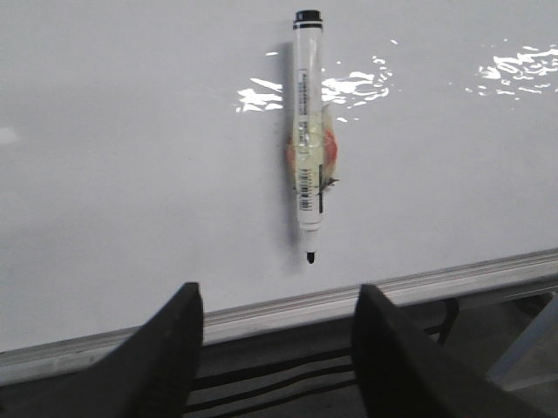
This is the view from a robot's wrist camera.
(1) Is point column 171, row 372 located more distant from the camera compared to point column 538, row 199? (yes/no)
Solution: no
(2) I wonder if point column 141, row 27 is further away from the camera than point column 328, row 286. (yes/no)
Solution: no
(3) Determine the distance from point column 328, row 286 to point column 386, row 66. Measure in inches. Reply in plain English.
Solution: Straight line: 5.5 inches.
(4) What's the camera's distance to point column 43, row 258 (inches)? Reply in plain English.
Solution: Estimated at 9.7 inches.
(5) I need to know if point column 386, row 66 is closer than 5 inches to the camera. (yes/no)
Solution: no
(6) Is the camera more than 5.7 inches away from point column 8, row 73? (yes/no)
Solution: yes
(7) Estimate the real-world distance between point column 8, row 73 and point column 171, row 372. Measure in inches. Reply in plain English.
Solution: It's about 7.9 inches.
